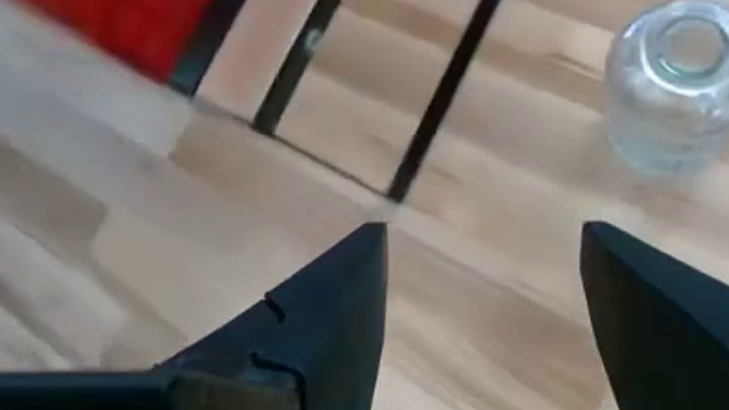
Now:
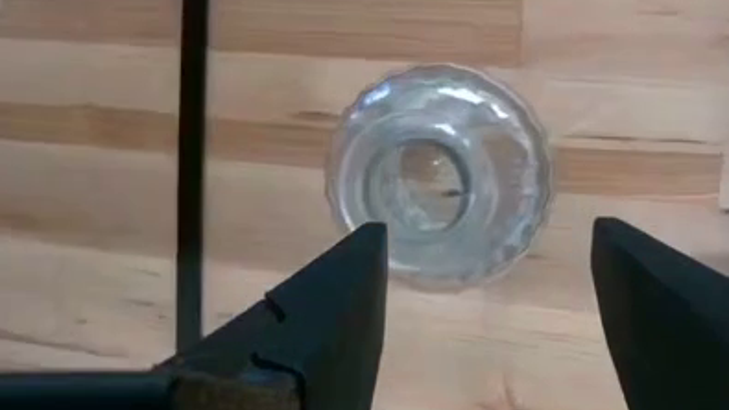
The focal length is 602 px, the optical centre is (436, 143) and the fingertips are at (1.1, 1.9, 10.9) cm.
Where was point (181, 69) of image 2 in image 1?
[481, 0]
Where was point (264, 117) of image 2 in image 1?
[528, 49]
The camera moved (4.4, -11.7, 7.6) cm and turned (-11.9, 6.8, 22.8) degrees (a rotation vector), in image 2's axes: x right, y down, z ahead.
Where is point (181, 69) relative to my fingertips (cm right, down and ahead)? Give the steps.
In image 1: (481, 0)
Lens distortion: small
Without the rotation = (481, 0) rotated by (11.9, -6.8, -22.8) degrees = (322, -131)
Disparity in y = -131 − 69 = -200 px
Pixels from centre = -131 − 143 = -274 px
Depth = (focal length × move down − pixels from centre × move ahead) ÷ disparity = (602 × (-11.7) − (-274) × 7.6) ÷ (-200) = (-7043.4 − (-2082.4)) ÷ (-200) = -4961 ÷ (-200) = 24.8 cm
Right of the camera = (x − centre x) × depth ÷ focal length = (181 − 436) × 24.8 ÷ 602 = -10.5 cm
Down from the camera = (y − centre y) × depth ÷ focal length = (69 − 143) × 24.8 ÷ 602 = -3.0 cm
From the fingertips = (right, down, depth) − fingertips = (-10.5, -3.0, 24.8) − (1.1, 1.9, 10.9) = (-11.6, -4.9, 13.9) cm
Would the fingertips close on that exact spot? no
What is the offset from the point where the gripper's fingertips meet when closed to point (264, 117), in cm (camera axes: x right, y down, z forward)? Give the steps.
In image 1: (528, 49)
Lens distortion: small
Without the rotation = (528, 49) rotated by (11.9, -6.8, -22.8) degrees = (390, -97)
Disparity in y = -97 − 117 = -214 px
Pixels from centre = -97 − 143 = -240 px
Depth = (focal length × move down − pixels from centre × move ahead) ÷ disparity = (602 × (-11.7) − (-240) × 7.6) ÷ (-214) = (-7043.4 − (-1824)) ÷ (-214) = -5219.4 ÷ (-214) = 24.4 cm
Right of the camera = (x − centre x) × depth ÷ focal length = (264 − 436) × 24.4 ÷ 602 = -7.0 cm
Down from the camera = (y − centre y) × depth ÷ focal length = (117 − 143) × 24.4 ÷ 602 = -1.1 cm
From the fingertips = (right, down, depth) − fingertips = (-7.0, -1.1, 24.4) − (1.1, 1.9, 10.9) = (-8.1, -3.0, 13.5) cm
Would the fingertips close on that exact spot? no
